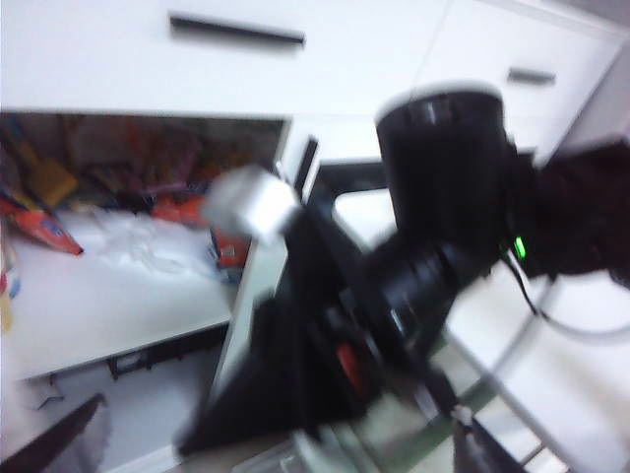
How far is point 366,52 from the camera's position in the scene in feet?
1.859

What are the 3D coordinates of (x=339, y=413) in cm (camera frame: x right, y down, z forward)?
(0.7, 8.0, 20.5)

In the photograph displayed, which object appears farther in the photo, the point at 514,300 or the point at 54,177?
the point at 54,177

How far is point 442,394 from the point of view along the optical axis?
161mm

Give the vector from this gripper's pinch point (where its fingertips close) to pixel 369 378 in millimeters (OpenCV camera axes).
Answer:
(29, 24, 101)

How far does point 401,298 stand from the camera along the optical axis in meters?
0.223

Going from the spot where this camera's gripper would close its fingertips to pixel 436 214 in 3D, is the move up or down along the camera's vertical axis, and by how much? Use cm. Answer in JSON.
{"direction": "up", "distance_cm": 5.0}

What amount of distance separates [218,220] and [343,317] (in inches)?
2.86

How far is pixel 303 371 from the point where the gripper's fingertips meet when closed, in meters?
0.110

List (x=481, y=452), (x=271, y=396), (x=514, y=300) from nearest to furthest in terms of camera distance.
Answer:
(x=481, y=452), (x=271, y=396), (x=514, y=300)

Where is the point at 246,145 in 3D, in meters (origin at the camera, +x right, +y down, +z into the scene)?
(-0.180, -0.217, 1.049)

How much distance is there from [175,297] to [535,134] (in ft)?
2.639

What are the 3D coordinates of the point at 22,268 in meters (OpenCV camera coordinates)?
(-0.500, 0.051, 0.746)

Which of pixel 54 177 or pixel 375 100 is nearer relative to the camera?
pixel 375 100

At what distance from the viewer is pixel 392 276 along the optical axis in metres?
0.226

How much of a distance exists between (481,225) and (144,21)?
0.350 m

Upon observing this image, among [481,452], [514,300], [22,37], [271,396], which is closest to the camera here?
[481,452]

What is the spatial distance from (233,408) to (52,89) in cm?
34.6

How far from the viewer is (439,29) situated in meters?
0.607

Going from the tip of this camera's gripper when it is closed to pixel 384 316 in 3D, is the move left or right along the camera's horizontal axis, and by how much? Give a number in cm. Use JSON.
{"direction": "right", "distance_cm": 3.9}

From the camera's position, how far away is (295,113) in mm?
571

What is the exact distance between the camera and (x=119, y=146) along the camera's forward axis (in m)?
0.976

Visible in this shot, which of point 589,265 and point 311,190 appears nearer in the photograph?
point 589,265

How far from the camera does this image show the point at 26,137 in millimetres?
841

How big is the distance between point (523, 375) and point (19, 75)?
1.827 feet

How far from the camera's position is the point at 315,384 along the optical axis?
204mm

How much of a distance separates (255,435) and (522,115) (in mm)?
863
